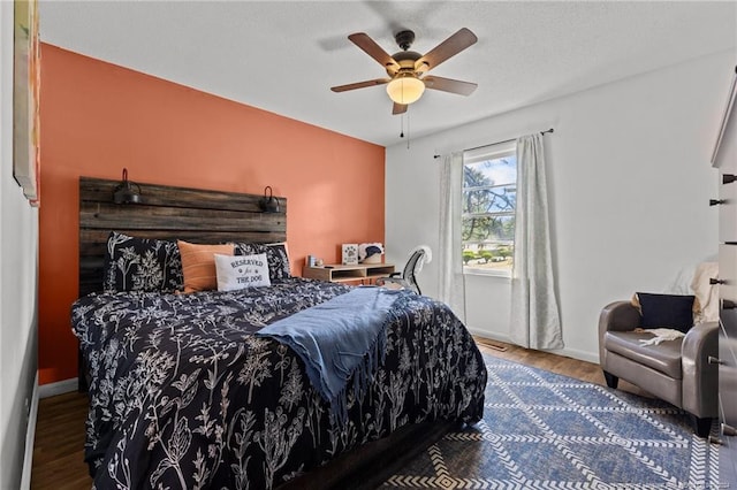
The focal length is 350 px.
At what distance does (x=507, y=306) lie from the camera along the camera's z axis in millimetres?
3781

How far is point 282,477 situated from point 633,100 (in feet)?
11.9

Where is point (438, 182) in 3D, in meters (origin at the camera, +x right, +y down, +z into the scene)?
(0.87, -0.79, 4.36)

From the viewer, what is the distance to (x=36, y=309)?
2.27 metres

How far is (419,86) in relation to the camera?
228cm

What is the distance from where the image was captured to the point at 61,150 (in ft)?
8.19

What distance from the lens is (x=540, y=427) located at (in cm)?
206

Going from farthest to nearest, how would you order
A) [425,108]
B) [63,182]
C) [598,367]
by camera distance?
[425,108] > [598,367] > [63,182]

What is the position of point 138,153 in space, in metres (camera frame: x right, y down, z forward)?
(-1.88, -0.75, 2.84)

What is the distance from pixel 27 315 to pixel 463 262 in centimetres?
375

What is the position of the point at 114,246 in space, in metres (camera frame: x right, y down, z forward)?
(-1.82, 0.01, 2.50)

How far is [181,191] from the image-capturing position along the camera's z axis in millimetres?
3025

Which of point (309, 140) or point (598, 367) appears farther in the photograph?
point (309, 140)

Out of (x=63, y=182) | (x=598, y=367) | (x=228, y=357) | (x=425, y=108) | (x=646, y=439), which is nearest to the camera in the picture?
(x=228, y=357)

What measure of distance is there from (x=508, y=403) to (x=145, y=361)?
219 cm

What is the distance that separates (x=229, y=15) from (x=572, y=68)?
254cm

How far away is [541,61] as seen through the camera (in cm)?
264

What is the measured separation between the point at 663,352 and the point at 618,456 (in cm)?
73

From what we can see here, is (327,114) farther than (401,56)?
Yes

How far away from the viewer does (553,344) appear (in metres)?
3.36

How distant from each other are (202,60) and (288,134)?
1279mm

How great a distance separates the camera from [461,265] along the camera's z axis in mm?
4152

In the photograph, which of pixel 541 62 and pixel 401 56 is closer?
pixel 401 56
